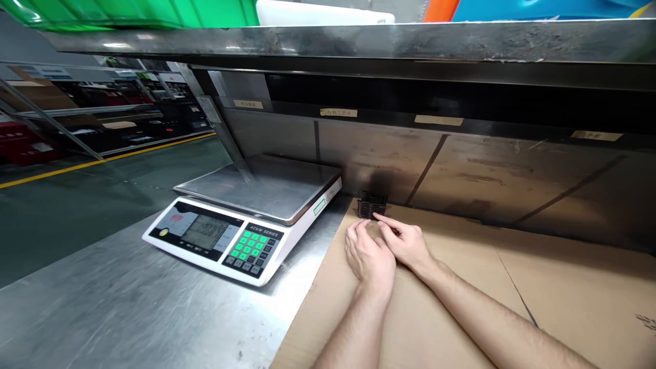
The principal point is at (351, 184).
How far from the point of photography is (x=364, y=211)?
1.287ft

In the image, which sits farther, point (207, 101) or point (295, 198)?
point (207, 101)

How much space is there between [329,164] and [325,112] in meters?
0.16

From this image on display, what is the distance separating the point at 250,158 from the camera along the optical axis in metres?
0.50

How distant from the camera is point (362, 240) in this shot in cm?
29.4

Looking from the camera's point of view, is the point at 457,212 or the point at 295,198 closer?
the point at 295,198

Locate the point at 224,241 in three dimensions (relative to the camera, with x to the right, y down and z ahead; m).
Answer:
(-0.213, 0.128, 0.274)

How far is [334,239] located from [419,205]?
261mm

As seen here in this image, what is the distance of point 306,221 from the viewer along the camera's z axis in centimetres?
31.2

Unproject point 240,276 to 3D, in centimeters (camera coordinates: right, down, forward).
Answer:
(-16.6, 18.5, 24.5)

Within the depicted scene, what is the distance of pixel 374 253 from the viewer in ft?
0.90

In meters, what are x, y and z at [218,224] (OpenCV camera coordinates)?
(-0.236, 0.095, 0.290)

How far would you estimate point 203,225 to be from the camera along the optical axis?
0.29 m

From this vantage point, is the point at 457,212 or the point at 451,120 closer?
the point at 451,120

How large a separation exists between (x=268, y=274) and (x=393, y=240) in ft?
0.70

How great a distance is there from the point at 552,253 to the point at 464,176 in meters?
0.30

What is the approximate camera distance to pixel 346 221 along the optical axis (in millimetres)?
400

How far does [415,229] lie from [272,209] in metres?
0.26

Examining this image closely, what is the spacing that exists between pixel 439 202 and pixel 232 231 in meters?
0.46

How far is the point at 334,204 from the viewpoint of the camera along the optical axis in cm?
46.3

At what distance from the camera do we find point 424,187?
1.340 feet
